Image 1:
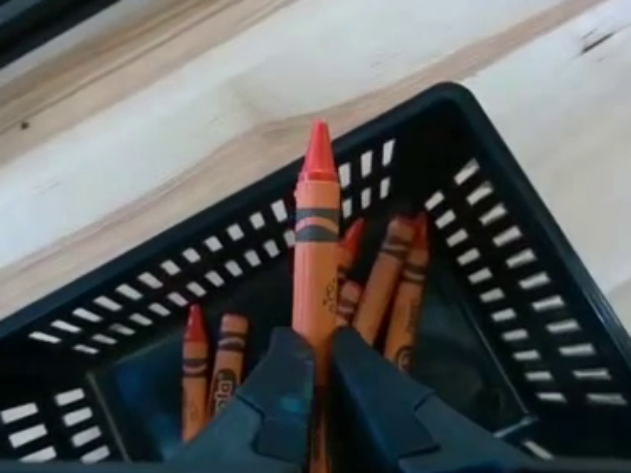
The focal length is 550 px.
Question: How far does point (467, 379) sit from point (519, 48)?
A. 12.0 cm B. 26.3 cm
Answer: A. 12.0 cm

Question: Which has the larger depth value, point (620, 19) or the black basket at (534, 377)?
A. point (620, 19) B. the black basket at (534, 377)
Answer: A. point (620, 19)

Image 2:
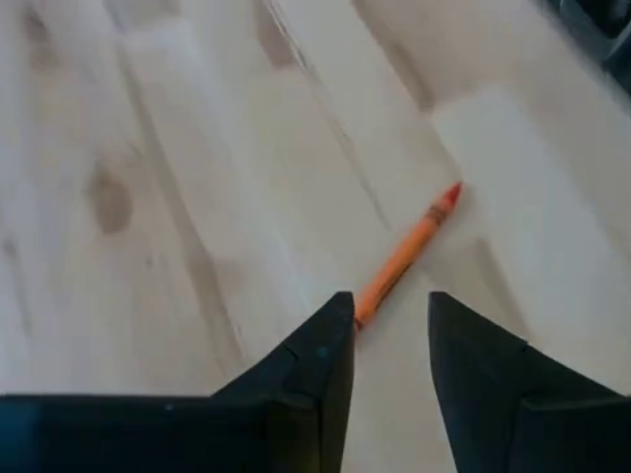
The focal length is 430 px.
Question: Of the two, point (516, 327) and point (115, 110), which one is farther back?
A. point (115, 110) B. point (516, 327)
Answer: A. point (115, 110)

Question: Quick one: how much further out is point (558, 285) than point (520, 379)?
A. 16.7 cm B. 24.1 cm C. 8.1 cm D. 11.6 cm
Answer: D. 11.6 cm

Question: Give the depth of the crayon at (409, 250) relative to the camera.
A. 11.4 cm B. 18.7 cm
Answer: B. 18.7 cm

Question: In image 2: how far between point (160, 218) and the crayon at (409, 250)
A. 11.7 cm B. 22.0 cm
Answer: A. 11.7 cm

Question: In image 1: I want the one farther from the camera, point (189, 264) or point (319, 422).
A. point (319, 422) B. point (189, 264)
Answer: B. point (189, 264)

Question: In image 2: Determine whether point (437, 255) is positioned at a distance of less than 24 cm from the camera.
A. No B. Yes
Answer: B. Yes

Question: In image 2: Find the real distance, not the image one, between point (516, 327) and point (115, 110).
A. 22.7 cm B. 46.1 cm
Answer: A. 22.7 cm

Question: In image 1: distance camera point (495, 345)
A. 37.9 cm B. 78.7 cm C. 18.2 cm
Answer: C. 18.2 cm

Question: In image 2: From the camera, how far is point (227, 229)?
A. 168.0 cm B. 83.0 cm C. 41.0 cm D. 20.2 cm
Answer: D. 20.2 cm

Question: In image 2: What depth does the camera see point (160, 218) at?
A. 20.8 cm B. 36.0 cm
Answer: A. 20.8 cm

